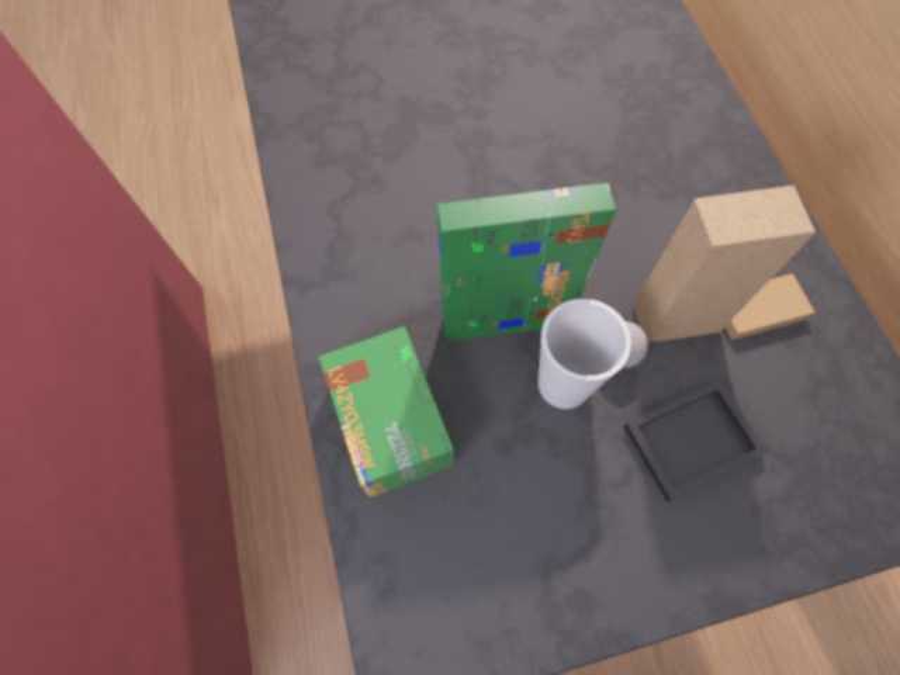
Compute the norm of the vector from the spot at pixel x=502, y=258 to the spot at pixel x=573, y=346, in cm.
13
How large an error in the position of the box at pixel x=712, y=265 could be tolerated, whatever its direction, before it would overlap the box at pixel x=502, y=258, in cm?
7
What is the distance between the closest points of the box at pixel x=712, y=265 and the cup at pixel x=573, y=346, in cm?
6
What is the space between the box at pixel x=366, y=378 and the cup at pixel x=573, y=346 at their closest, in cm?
9
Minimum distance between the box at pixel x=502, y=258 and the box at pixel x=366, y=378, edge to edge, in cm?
4
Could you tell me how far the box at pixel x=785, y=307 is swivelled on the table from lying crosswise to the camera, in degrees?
16
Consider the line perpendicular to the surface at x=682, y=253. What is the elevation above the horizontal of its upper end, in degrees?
0
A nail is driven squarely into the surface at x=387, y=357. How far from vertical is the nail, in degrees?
0
